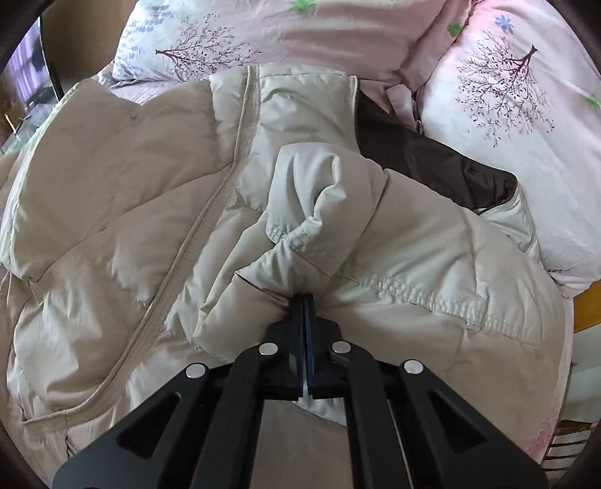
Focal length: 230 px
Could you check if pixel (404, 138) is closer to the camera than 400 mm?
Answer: Yep.
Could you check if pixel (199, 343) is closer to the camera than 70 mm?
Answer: Nope.
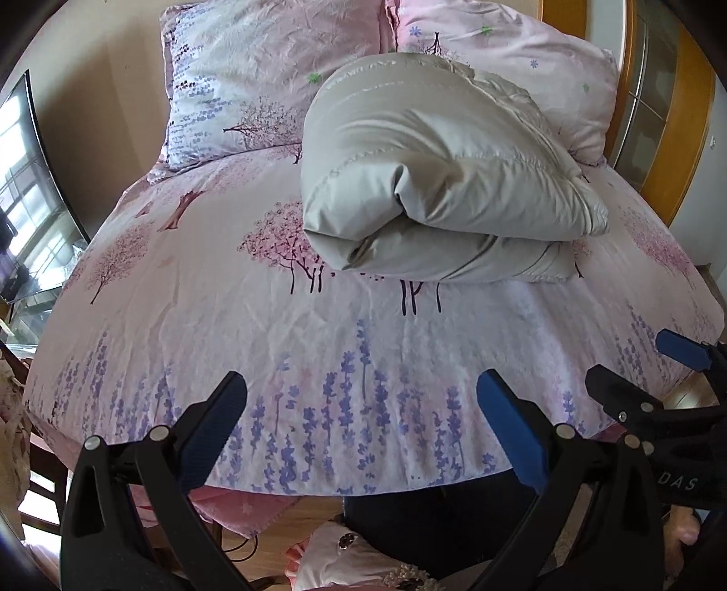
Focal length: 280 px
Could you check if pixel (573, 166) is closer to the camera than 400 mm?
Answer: Yep.
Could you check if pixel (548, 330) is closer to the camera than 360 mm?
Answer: Yep.
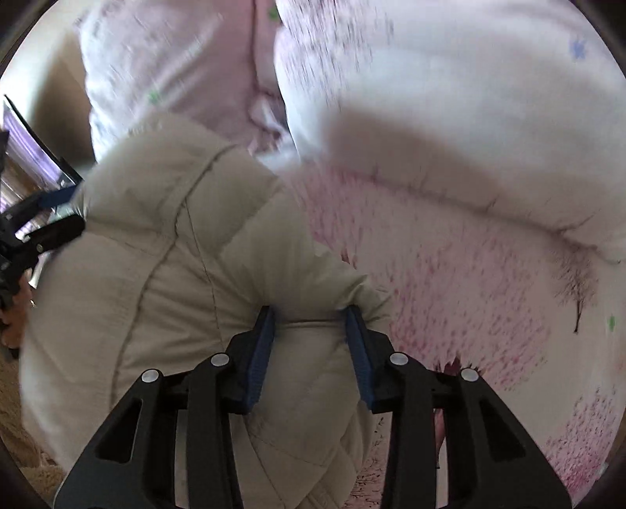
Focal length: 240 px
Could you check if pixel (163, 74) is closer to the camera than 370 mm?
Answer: Yep.
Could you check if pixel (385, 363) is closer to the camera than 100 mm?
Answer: Yep.
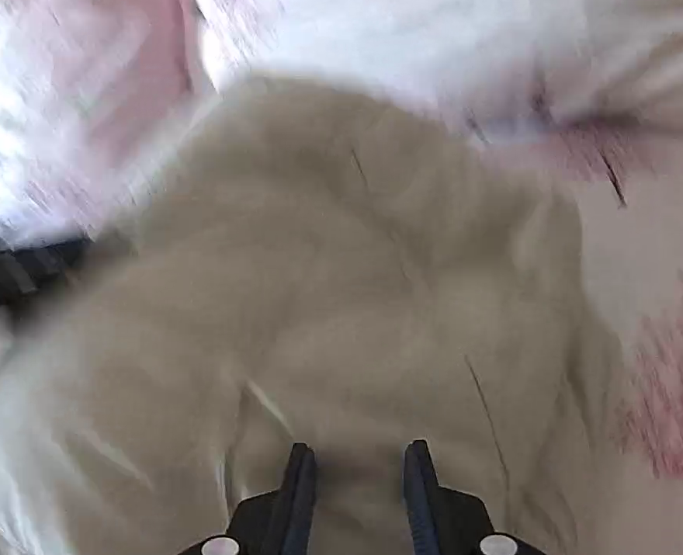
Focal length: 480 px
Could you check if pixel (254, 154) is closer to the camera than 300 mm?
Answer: Yep.
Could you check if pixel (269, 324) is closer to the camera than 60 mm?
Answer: Nope.
